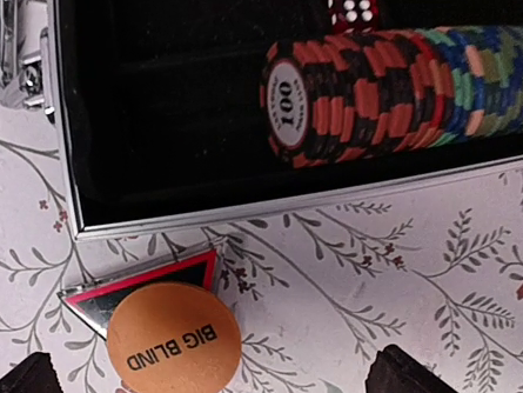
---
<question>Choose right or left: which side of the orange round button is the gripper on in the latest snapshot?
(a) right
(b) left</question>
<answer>a</answer>
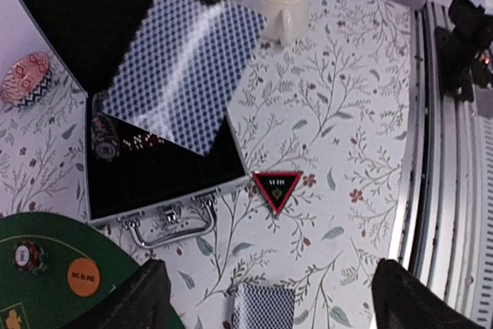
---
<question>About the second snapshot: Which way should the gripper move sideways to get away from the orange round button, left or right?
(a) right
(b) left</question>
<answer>a</answer>
